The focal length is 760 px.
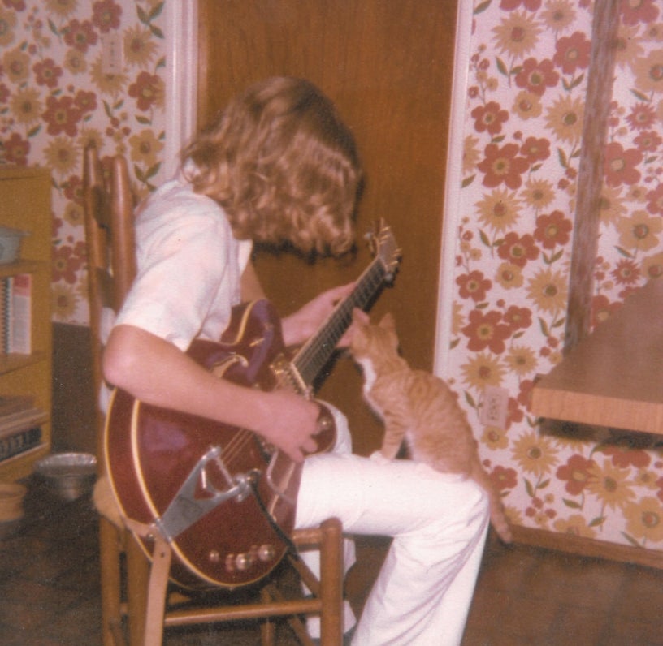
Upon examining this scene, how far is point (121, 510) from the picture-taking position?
1.09 m

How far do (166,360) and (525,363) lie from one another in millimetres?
1358

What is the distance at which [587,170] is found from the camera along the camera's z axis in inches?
74.5

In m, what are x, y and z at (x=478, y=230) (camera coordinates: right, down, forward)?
(0.41, -0.26, 2.14)

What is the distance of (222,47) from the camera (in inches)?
93.5

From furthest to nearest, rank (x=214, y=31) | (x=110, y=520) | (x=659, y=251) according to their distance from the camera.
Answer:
(x=214, y=31) → (x=659, y=251) → (x=110, y=520)

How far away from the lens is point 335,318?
1548 mm

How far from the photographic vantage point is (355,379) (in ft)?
7.88

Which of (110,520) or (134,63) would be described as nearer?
(110,520)

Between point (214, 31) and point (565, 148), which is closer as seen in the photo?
point (565, 148)

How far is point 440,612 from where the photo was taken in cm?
135

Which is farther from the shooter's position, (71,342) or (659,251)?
(71,342)

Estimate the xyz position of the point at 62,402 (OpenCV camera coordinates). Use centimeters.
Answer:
(-97, 29, 274)

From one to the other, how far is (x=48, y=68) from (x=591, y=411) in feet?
7.51

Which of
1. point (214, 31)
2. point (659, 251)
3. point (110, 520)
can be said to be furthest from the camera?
point (214, 31)

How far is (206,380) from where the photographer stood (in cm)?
108

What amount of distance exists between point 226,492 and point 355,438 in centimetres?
134

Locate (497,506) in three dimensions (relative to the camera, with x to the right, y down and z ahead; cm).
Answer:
(34, 38, 156)

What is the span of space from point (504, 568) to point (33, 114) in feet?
6.89

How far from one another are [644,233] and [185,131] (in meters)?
1.42

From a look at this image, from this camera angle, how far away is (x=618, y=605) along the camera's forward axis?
1.94 metres

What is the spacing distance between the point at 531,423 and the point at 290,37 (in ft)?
4.40

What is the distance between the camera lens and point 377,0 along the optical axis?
2.15 m
